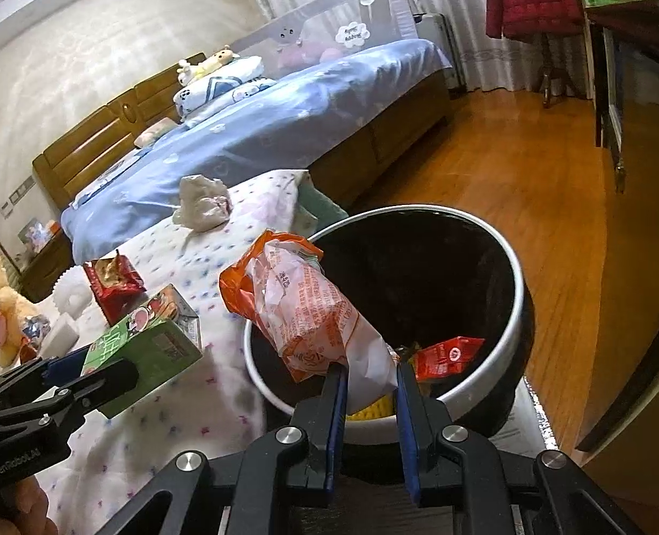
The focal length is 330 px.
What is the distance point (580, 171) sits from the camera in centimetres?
94.4

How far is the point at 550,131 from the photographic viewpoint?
1240 mm

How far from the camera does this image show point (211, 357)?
20.8 cm

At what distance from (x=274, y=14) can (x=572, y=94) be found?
2.633 m

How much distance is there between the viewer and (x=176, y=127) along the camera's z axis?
216.3cm

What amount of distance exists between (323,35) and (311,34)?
10.1 centimetres

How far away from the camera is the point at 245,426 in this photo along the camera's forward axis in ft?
0.527

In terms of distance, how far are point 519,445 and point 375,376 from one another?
30.1cm

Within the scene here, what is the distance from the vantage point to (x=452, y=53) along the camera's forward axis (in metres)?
1.822

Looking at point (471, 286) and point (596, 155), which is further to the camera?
point (596, 155)

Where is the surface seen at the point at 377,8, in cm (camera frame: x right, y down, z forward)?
(21.6, -146.6, 143.9)

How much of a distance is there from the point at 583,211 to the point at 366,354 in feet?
3.489

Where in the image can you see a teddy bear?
(0, 309)

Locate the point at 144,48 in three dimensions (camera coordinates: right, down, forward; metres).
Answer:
(-1.614, -1.851, 2.022)

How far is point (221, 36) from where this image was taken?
8.159ft

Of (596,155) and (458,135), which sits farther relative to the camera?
(458,135)

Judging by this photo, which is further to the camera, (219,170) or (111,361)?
(219,170)

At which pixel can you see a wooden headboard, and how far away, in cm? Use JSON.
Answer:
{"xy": [108, 154], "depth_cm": 201.1}

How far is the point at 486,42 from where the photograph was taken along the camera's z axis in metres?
1.707
